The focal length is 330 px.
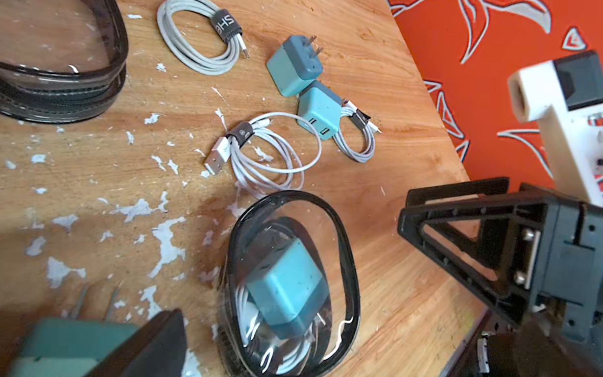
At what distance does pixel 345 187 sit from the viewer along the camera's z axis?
34.9 cm

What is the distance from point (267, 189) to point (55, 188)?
13.2 centimetres

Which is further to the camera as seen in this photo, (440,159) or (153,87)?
(440,159)

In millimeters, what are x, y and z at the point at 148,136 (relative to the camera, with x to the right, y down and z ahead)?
(-100, -35, 238)

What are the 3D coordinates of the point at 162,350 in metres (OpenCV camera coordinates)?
(-0.033, 0.036, 0.093)

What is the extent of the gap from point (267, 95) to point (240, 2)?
0.110 meters

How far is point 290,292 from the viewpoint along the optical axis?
20.8cm

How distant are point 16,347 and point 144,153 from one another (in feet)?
0.344

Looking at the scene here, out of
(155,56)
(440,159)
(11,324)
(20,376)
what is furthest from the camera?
(440,159)

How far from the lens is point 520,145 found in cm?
58.2

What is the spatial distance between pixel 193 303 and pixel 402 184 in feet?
0.966

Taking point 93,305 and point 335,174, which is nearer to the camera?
point 93,305

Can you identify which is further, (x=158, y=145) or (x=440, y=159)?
(x=440, y=159)

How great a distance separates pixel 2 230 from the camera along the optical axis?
0.181m

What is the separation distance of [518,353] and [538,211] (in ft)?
0.357

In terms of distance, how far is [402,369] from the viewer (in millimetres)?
308

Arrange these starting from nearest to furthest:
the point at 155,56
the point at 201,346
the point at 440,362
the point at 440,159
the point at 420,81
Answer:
the point at 201,346, the point at 155,56, the point at 440,362, the point at 440,159, the point at 420,81

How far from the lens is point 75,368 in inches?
6.33

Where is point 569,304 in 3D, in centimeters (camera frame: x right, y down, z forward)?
(13.6, 5.5, 15.5)

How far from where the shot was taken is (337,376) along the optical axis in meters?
0.264

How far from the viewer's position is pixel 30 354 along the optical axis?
156 millimetres

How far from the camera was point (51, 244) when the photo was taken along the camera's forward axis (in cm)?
19.0

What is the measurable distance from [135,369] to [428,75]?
74.6 cm
